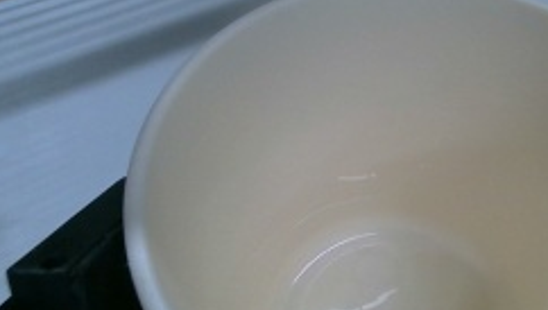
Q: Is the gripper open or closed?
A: It isn't clear from this photo whether the gripper is open or closed.
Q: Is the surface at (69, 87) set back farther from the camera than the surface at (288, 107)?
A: yes
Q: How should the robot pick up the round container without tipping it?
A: Grip the rim gently and keep it upright.
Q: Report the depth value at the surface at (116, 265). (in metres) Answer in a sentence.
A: It's 0.074 m away.
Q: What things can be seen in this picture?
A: A cream cup, a dark block-like object beside it, and a pale surface with a ridged area.
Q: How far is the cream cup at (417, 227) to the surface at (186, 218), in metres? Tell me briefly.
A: Best guess: 0.063 m.
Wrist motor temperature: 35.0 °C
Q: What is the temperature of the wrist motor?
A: 35.0 °C
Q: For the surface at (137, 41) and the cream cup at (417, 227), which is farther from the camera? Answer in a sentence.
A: I'd go with the surface at (137, 41).
